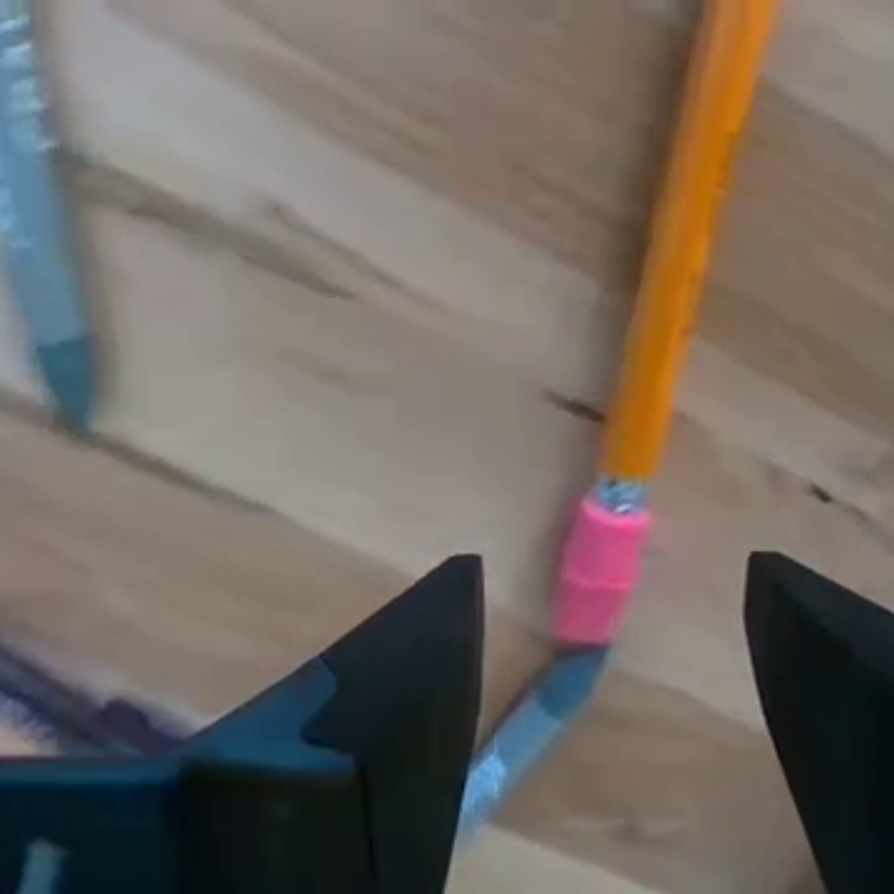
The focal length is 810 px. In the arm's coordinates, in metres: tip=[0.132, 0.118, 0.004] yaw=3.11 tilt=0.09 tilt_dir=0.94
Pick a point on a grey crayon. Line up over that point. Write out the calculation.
Grey crayon: at (21, 185)
Going straight down, the gripper lands at: (625, 532)
Gap right in the image: about -0.082 m
Gap up in the image: about 0.049 m
Image right, in the arm's axes = (cos(yaw), sin(yaw)) = (cos(3.11), sin(3.11)) = (-1.000, 0.032)
Image up, in the arm's axes = (-sin(yaw), cos(yaw)) = (-0.032, -1.000)
Move = gap right * image right + gap up * image up = -0.082 * (-1.000, 0.032) + 0.049 * (-0.032, -1.000) = (0.080, -0.052) m
Target = tip + move = (0.132, 0.118) + (0.080, -0.052) = (0.212, 0.066) m
Distance to move = sqrt(0.080^2 + (-0.052)^2) = 0.095 m
Lined up before moving (within 0.02 m)? 0.095 >= 0.02, so no
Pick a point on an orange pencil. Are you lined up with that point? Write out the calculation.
Orange pencil: at (679, 249)
Going straight down, the gripper lands at: (625, 532)
Gap right in the image: about 0.005 m
Gap up in the image: about 0.042 m
Image right, in the arm's axes = (cos(yaw), sin(yaw)) = (cos(3.11), sin(3.11)) = (-1.000, 0.032)
Image up, in the arm's axes = (-sin(yaw), cos(yaw)) = (-0.032, -1.000)
Move = gap right * image right + gap up * image up = 0.005 * (-1.000, 0.032) + 0.042 * (-0.032, -1.000) = (-0.006, -0.042) m
Target = tip + move = (0.132, 0.118) + (-0.006, -0.042) = (0.126, 0.076) m
Distance to move = sqrt((-0.006)^2 + (-0.042)^2) = 0.042 m
Lined up (within 0.02 m)? 0.042 >= 0.02, so no
